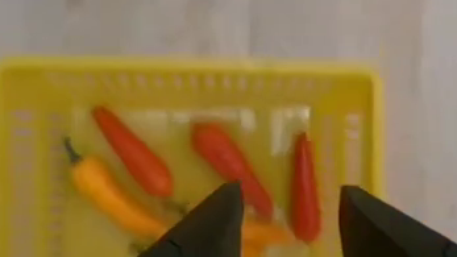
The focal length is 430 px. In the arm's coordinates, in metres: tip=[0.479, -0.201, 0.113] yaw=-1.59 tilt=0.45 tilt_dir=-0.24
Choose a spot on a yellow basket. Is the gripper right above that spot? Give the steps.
Yellow basket: at (55, 245)
Where the gripper would land: (254, 181)
Gap right in the picture ≈ -0.093 m
Gap up in the picture ≈ -0.030 m
Picture right, in the arm's axes = (cos(yaw), sin(yaw)) = (cos(-1.59), sin(-1.59)) = (-0.019, -1.000)
Picture up, in the arm's axes = (-sin(yaw), cos(yaw)) = (1.000, -0.019)
Move = gap right × picture right + gap up × picture up = -0.093 × (-0.019, -1.000) + (-0.030) × (1.000, -0.019) = (-0.028, 0.094) m
Goal = tip + move = (0.479, -0.201) + (-0.028, 0.094) = (0.451, -0.107) m
Length of the move = √((-0.028)² + 0.094²) = 0.098 m
Lined up (within 0.02 m)? 0.098 ≥ 0.02, so no
